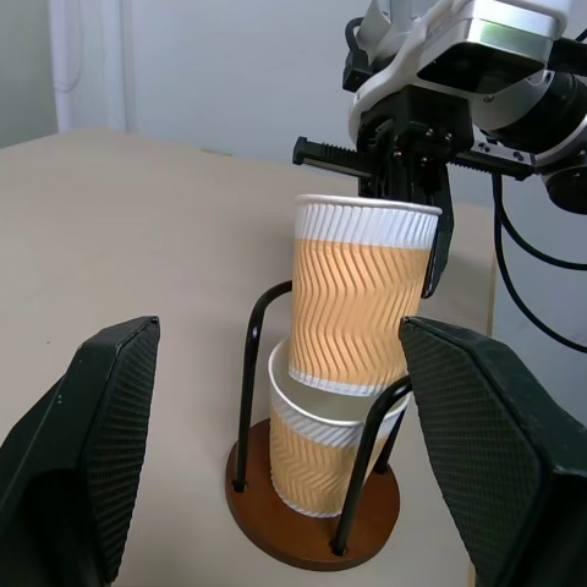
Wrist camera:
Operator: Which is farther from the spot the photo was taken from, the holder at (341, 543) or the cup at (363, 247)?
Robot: holder
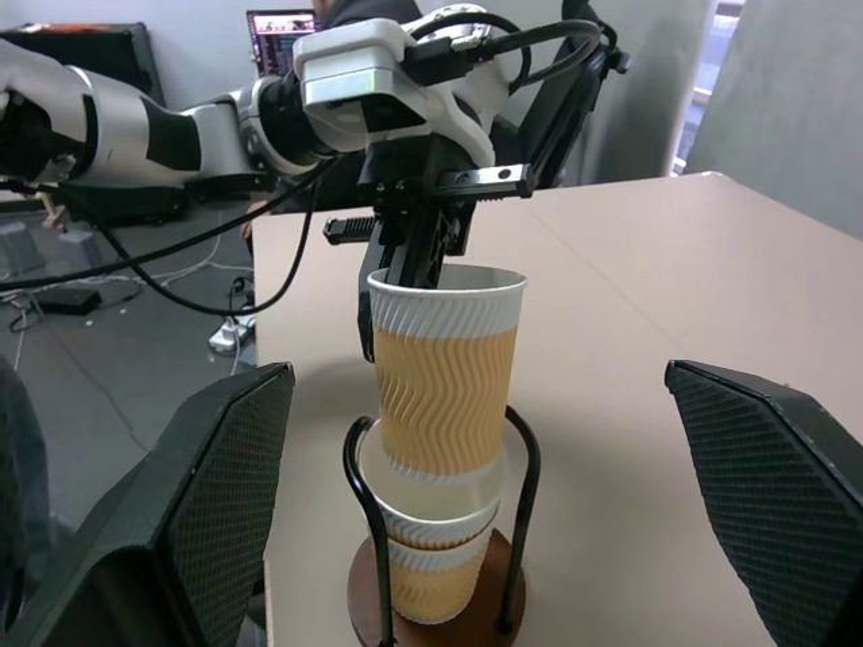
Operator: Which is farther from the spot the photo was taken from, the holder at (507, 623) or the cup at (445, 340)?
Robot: holder
